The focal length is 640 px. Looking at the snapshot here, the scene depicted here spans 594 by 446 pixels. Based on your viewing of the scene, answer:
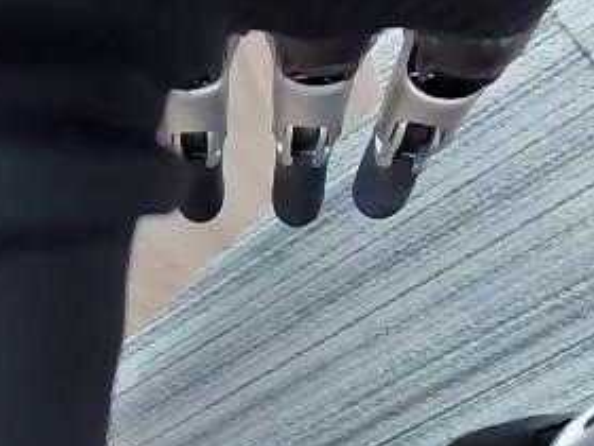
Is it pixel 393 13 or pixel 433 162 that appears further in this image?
pixel 433 162

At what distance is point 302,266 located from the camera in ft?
2.16

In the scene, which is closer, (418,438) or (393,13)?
(393,13)

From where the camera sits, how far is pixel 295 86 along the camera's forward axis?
0.16 m

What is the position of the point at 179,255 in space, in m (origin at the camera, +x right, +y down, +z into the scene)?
(-0.114, 0.031, 0.613)

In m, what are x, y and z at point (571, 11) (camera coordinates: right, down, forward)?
(0.249, -0.187, 0.685)

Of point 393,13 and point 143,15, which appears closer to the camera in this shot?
point 143,15

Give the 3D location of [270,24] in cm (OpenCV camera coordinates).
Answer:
(-0.4, -2.3, 8.4)

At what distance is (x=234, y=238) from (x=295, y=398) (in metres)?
0.18

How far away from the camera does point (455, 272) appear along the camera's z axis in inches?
24.29

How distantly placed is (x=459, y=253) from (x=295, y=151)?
1.526 ft

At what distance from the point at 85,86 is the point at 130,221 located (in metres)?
0.01

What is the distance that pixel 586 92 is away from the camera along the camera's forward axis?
0.65 metres

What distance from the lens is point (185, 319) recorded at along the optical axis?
0.67 meters

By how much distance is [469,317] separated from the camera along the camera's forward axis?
1.961ft

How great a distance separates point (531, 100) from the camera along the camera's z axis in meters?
0.66

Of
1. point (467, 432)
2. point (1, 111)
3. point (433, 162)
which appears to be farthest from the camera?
point (433, 162)

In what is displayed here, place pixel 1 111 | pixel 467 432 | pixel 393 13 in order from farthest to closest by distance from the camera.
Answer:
pixel 467 432
pixel 393 13
pixel 1 111

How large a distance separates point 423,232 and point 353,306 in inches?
3.74

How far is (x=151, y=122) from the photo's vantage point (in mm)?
61

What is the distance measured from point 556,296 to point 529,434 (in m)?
0.12

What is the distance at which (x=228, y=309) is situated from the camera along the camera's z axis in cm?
66.3

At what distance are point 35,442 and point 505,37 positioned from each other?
8.8 cm
